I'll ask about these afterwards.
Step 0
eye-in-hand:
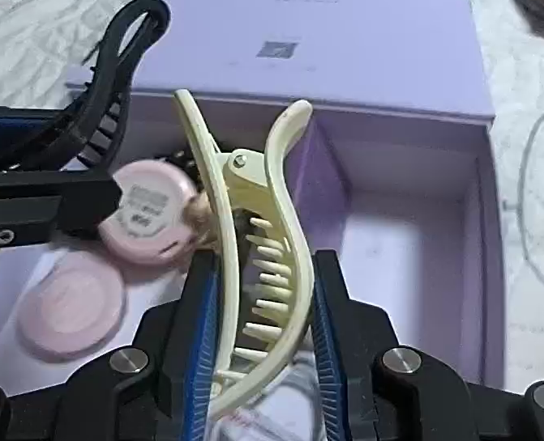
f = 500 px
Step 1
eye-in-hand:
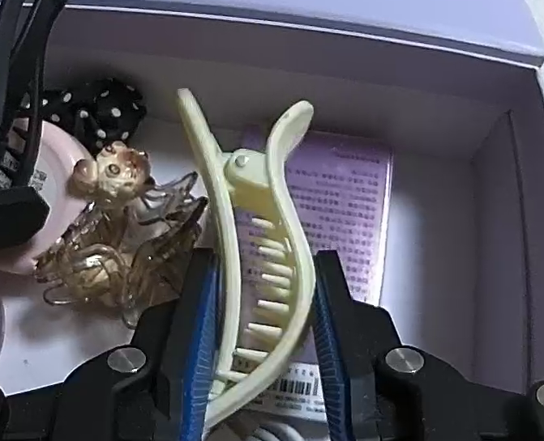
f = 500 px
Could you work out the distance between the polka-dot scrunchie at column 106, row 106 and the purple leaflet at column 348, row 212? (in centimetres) Roughly 8.5 cm.
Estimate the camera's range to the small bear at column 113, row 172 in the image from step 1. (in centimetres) The small bear at column 113, row 172 in the image from step 1 sits about 13.6 cm away.
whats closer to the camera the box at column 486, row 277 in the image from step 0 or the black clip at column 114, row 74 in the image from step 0 The black clip, by the look of it.
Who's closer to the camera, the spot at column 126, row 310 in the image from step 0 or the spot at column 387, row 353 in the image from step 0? Should be the spot at column 387, row 353 in the image from step 0.
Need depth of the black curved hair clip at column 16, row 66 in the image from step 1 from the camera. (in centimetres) Close to 12.3 cm.
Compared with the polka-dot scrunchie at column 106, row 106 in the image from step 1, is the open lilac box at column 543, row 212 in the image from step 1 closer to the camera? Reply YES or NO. YES
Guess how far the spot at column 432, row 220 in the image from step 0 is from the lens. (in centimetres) It's about 24.2 cm away.
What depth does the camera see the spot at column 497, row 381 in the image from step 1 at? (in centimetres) The spot at column 497, row 381 in the image from step 1 sits about 12.9 cm away.
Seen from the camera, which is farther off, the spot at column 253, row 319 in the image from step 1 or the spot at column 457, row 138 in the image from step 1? The spot at column 457, row 138 in the image from step 1 is farther.
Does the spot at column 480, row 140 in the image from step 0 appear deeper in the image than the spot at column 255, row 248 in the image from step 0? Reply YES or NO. YES
